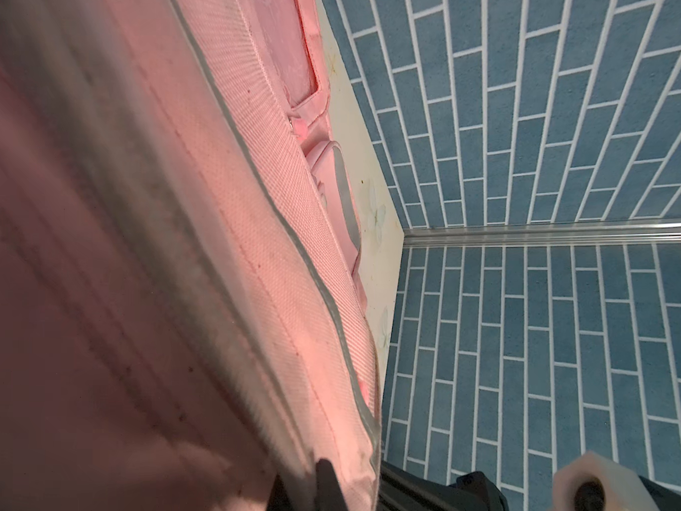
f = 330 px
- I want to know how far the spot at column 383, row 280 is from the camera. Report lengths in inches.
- approximately 26.8 inches
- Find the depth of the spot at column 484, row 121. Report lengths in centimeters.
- approximately 57.8 centimeters
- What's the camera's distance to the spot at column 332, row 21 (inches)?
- approximately 18.7 inches
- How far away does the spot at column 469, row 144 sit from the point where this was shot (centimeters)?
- approximately 62.5 centimeters
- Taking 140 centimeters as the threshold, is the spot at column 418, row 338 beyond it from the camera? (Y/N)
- N
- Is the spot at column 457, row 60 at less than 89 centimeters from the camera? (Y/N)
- Y
